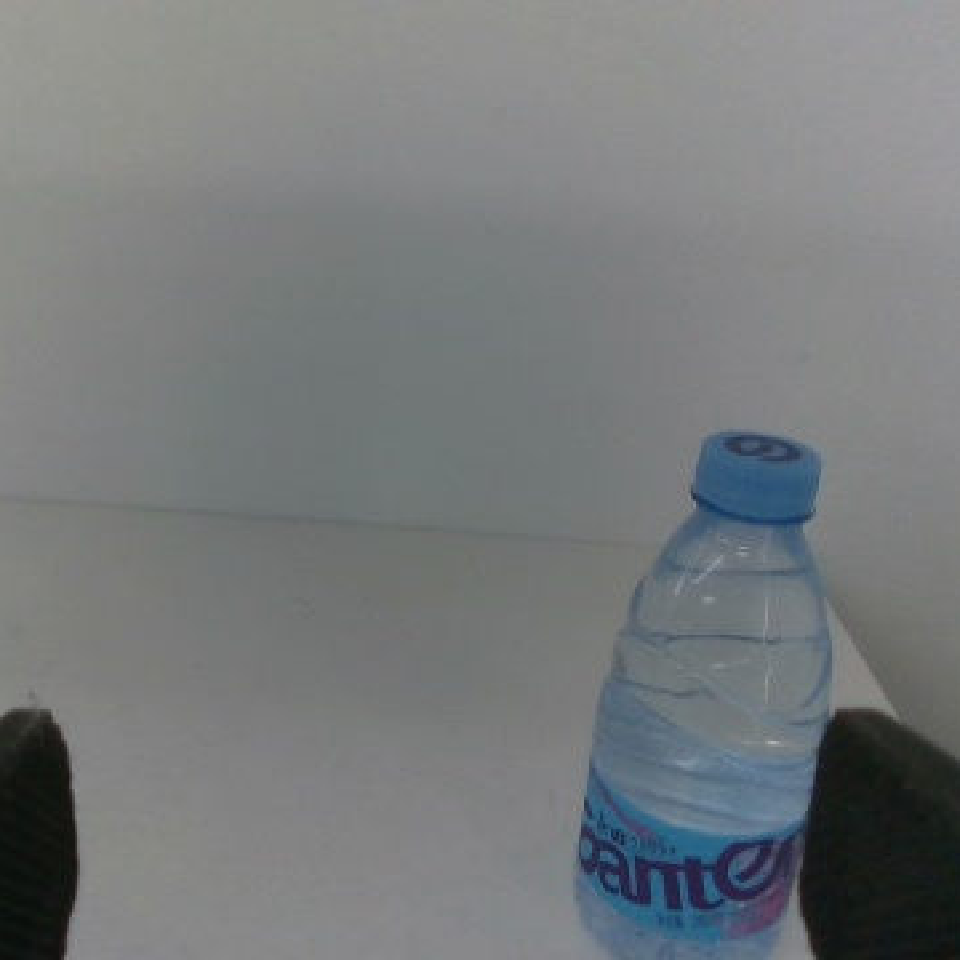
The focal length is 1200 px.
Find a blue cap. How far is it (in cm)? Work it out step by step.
Location: (756, 481)
Opposite edges: (697, 465), (817, 489)
Size in the image = sqrt((817 - 697)^2 + (489 - 465)^2) = 122 px
Actual size: about 3.0 cm
Distance from the camera = focal length * actual size / size in the image = 1200 * 3.0 / 122 = 29.5 cm
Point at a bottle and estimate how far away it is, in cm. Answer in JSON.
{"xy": [713, 702], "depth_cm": 32.8}
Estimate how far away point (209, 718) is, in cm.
47.6
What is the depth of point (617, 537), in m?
0.66
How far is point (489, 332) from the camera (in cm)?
61.3
